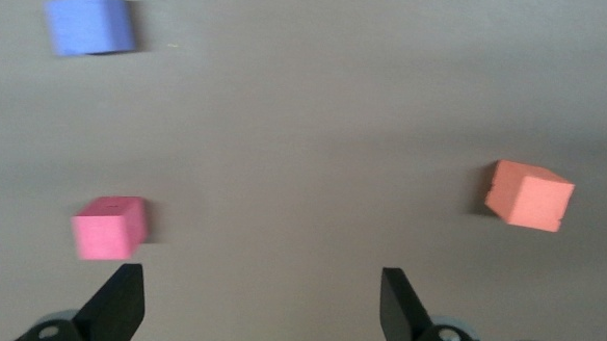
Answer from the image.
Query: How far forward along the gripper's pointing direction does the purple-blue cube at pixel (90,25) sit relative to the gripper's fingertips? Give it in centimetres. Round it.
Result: 28
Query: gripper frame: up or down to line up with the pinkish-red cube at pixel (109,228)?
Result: down
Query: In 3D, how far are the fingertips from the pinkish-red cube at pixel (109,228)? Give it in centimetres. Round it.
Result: 39
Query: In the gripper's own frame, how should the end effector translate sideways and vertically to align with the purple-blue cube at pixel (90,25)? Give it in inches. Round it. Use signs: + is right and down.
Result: (-8, -6)
